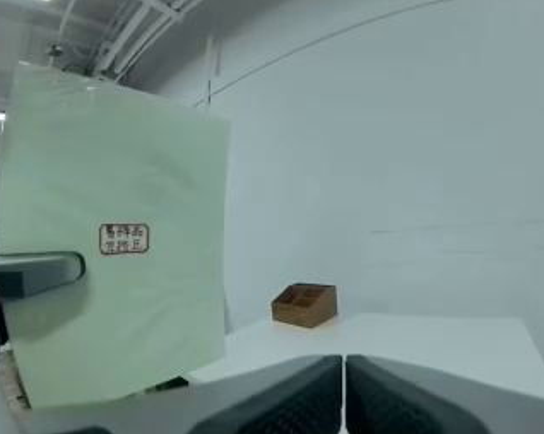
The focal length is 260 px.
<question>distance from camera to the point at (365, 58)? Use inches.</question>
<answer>43.6 inches.</answer>
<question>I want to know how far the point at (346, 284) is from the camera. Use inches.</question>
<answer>45.5 inches.</answer>
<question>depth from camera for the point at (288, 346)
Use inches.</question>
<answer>27.8 inches.</answer>
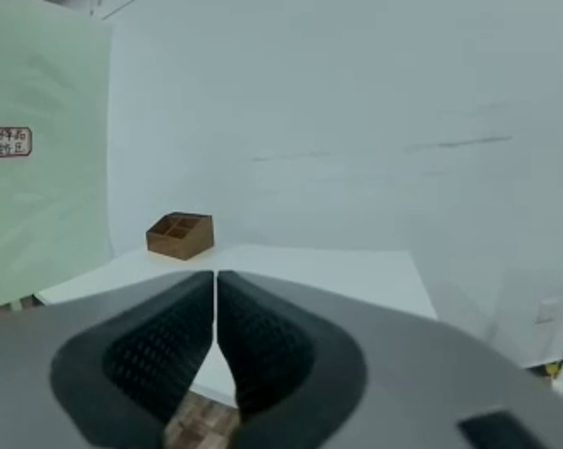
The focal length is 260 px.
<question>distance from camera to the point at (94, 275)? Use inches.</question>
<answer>25.6 inches.</answer>
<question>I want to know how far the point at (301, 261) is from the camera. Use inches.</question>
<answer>32.5 inches.</answer>
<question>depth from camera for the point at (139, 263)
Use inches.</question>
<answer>30.1 inches.</answer>
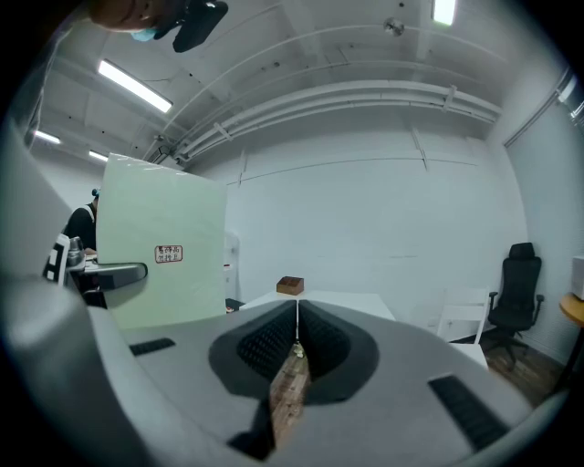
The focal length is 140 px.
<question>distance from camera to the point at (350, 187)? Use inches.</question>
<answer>55.5 inches.</answer>
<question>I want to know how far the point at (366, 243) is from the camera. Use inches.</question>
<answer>50.7 inches.</answer>
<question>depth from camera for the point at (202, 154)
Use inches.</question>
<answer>103.9 inches.</answer>
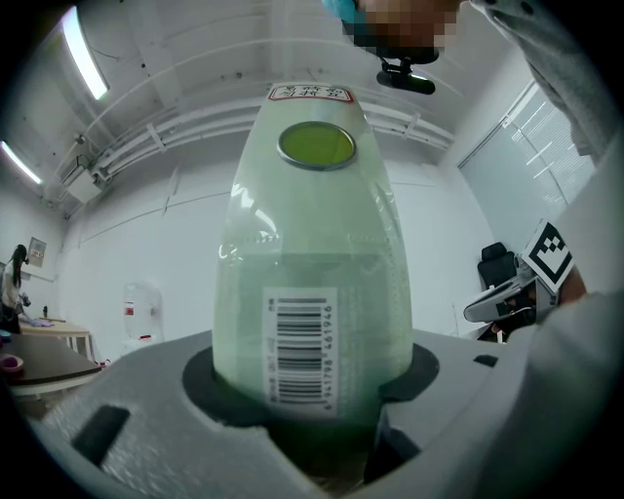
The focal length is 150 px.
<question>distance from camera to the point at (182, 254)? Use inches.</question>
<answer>41.1 inches.</answer>
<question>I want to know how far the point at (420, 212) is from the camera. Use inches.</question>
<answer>57.3 inches.</answer>
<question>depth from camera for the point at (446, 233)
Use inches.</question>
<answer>55.8 inches.</answer>
